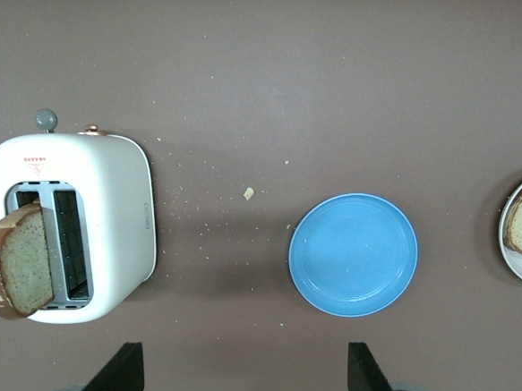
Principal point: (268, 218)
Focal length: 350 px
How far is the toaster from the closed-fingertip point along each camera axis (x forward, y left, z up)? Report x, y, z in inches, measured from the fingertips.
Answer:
(8.4, 7.4, 4.3)
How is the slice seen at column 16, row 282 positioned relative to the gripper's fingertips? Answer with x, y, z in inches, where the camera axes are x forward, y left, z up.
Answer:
(7.0, 9.5, 0.0)
